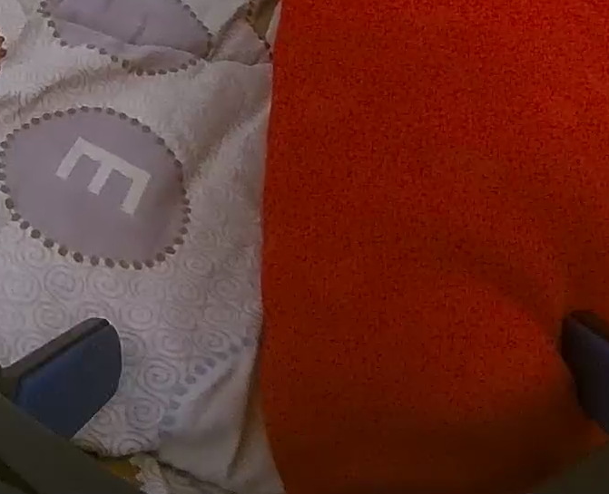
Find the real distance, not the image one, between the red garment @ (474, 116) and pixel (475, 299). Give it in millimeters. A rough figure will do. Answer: The distance is about 46 mm.
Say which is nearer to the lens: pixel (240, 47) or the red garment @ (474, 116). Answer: The nearer one is the red garment @ (474, 116).
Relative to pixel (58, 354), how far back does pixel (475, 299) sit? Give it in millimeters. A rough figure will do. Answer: Close to 22 mm.
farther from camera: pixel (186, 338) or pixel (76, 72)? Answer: Pixel (76, 72) is the more distant one.
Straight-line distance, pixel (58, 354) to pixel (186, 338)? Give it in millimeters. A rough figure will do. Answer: About 52 mm apart.
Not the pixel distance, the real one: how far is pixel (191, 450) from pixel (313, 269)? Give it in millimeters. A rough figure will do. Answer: Straight line: 53 mm.
